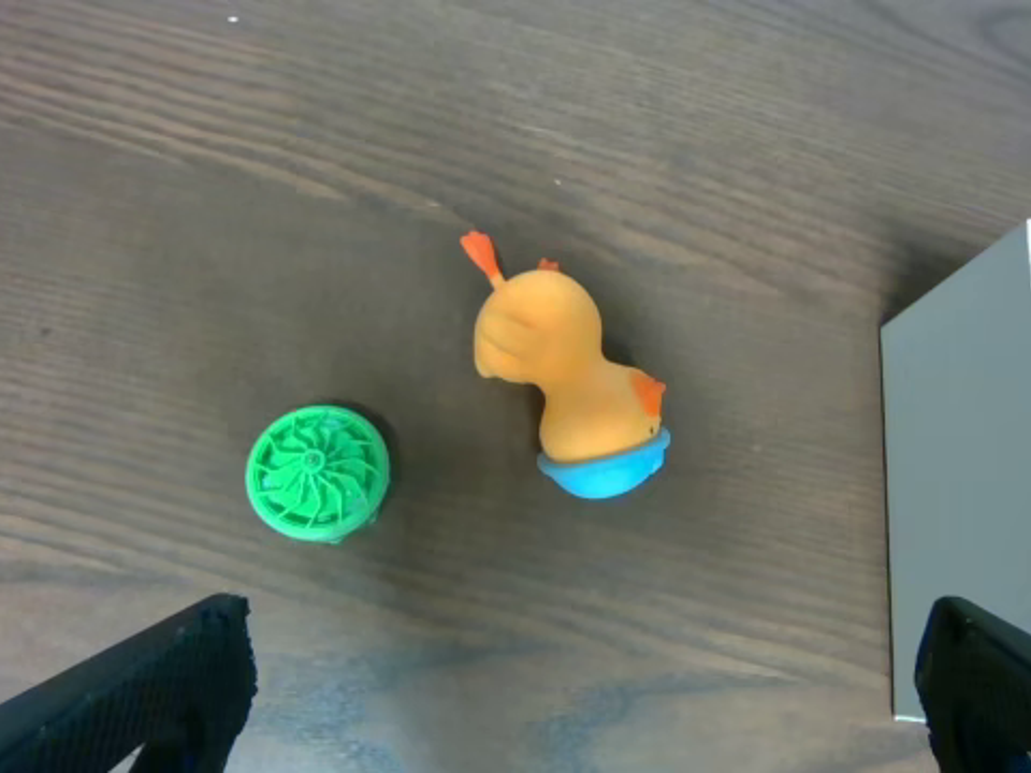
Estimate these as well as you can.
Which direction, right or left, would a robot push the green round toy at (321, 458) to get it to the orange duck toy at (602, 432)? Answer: right
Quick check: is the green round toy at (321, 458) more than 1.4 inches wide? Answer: yes
